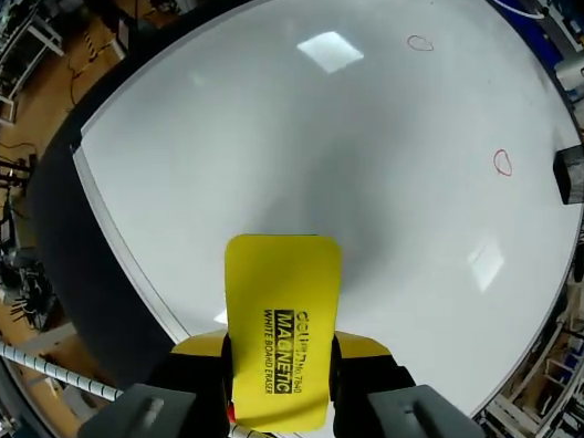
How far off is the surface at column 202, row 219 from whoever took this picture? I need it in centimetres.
16.3 cm.
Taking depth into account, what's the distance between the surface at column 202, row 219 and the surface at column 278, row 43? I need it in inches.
I get 6.9 in.
